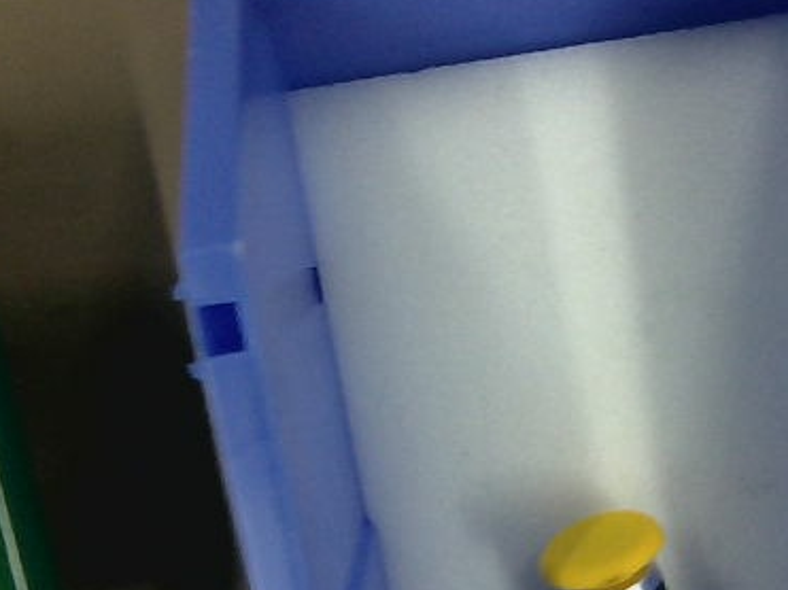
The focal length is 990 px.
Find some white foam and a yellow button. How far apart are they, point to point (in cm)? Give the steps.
White foam: pixel (606, 272), depth ~ 30.4 cm
Yellow button: pixel (602, 552), depth ~ 28.8 cm
Offset across the image ~ 8.3 cm
Depth offset = 30.4 - 28.8 = 1.6 cm
Straight-line distance = sqrt(offset across the image**2 + depth offset**2) = sqrt(8.3**2 + 1.6**2) = 8.5 cm
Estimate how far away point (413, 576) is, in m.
0.31
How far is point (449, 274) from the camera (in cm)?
30.2
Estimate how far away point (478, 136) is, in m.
0.30
